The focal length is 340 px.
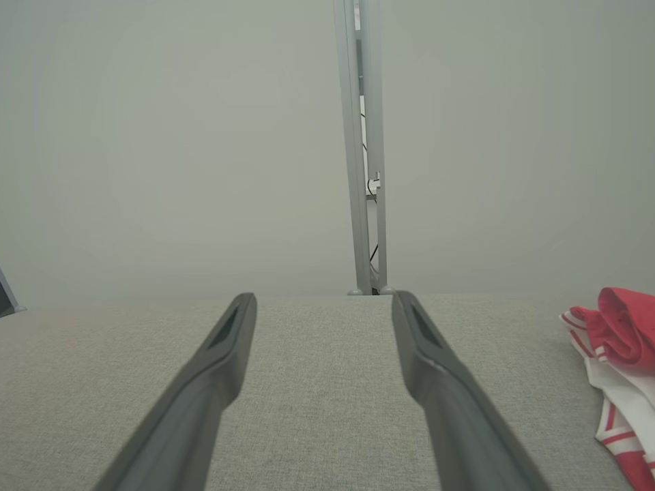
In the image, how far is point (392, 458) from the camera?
0.218 m

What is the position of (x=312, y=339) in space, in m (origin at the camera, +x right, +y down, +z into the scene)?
(-0.017, 0.104, 0.365)

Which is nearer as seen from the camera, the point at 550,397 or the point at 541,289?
the point at 550,397

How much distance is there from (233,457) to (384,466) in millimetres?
107

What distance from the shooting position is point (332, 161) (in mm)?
701

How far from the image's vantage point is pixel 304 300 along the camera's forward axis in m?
0.478

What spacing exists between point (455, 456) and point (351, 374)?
0.832ft

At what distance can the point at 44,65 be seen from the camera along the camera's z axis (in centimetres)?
69.0

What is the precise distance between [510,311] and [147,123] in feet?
2.462

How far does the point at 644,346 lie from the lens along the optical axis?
0.232 m

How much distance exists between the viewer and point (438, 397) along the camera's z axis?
0.241 ft

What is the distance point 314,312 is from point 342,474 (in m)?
0.234

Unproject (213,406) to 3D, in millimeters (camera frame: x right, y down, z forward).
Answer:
(-25, 35, 70)

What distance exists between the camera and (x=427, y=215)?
27.91 inches

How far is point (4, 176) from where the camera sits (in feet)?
2.547

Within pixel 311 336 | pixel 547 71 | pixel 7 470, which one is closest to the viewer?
pixel 7 470

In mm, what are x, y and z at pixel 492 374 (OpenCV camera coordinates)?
(145, 114, 289)

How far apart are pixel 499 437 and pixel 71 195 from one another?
970 mm

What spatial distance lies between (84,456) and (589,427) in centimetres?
37.9

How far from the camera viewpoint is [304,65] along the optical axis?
2.145 ft

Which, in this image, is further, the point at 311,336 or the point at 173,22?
the point at 173,22

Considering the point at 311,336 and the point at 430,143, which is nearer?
the point at 311,336

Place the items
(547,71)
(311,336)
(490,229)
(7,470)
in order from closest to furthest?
(7,470)
(311,336)
(547,71)
(490,229)
